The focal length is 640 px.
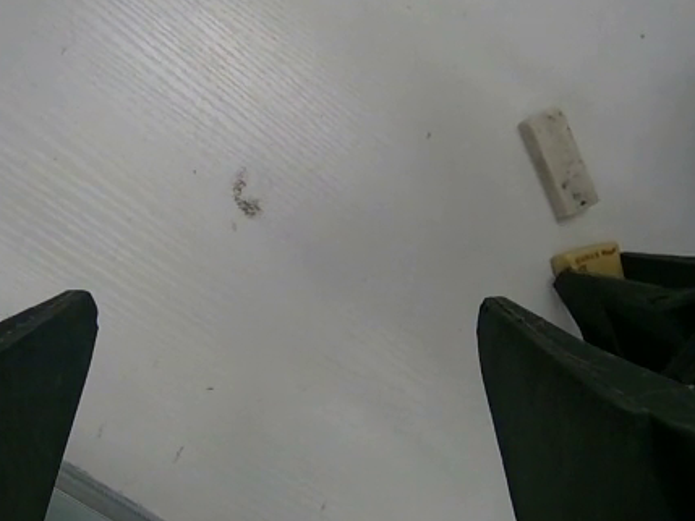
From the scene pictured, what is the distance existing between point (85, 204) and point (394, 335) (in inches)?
6.10

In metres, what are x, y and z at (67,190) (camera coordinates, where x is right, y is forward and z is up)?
(-0.123, 0.268, 0.031)

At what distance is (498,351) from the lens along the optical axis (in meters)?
0.14

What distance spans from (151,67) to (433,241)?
157 mm

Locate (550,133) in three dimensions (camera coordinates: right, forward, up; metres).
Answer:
(0.102, 0.324, 0.064)

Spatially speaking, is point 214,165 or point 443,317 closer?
point 214,165

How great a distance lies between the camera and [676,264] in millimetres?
300

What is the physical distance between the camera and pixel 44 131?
266mm

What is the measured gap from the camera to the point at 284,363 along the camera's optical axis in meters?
0.29

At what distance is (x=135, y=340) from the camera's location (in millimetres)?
275

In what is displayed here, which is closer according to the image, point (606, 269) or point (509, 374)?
point (509, 374)

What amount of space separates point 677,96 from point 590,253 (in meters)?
0.11

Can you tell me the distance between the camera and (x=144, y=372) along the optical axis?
0.906ft

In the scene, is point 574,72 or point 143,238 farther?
point 574,72

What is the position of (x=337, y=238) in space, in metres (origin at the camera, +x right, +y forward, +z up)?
(-0.005, 0.301, 0.011)

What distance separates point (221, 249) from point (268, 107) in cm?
7.0

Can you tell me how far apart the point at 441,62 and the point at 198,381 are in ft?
0.64

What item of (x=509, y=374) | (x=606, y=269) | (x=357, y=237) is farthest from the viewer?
(x=606, y=269)

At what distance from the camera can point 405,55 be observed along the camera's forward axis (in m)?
0.31

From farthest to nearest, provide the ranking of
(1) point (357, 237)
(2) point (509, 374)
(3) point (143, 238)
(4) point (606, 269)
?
(4) point (606, 269) → (1) point (357, 237) → (3) point (143, 238) → (2) point (509, 374)

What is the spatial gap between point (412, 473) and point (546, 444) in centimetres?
21.1

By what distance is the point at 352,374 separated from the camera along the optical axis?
0.30m

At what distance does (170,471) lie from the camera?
27.8 cm
